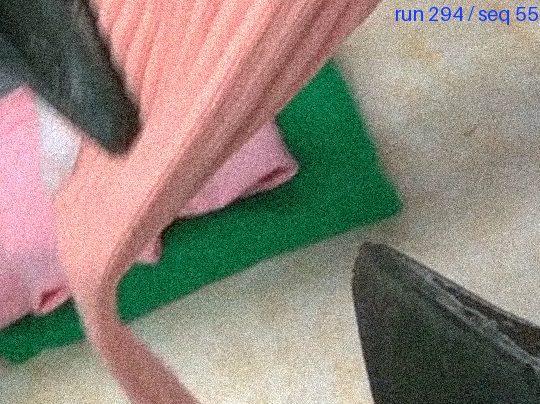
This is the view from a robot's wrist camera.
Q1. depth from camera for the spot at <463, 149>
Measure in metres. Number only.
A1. 0.494

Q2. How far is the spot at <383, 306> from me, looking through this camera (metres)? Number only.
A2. 0.136

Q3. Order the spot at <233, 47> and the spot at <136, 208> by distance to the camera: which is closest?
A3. spot at <233, 47>

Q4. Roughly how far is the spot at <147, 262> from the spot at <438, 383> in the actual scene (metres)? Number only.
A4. 0.363

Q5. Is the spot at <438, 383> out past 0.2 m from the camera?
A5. No

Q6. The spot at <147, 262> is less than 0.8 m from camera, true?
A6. Yes

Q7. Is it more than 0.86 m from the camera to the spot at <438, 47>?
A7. No

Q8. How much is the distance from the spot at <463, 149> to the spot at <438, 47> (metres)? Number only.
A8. 0.084

